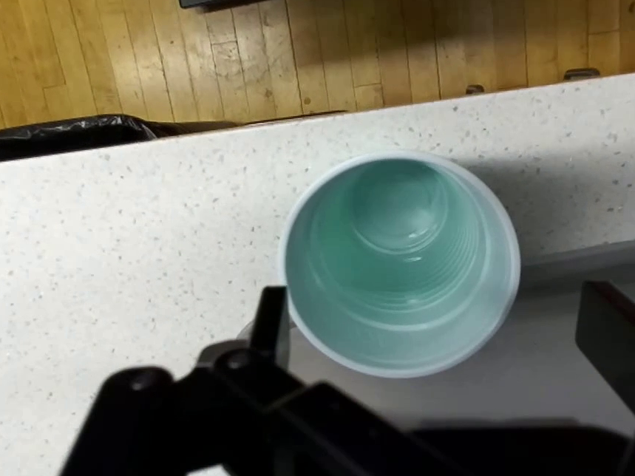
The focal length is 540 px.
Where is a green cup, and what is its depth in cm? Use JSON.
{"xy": [401, 259], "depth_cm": 30.9}
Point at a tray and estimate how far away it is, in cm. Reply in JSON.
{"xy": [529, 380], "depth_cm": 33.8}
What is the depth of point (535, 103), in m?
0.298
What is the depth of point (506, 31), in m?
1.101
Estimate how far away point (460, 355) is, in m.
0.216
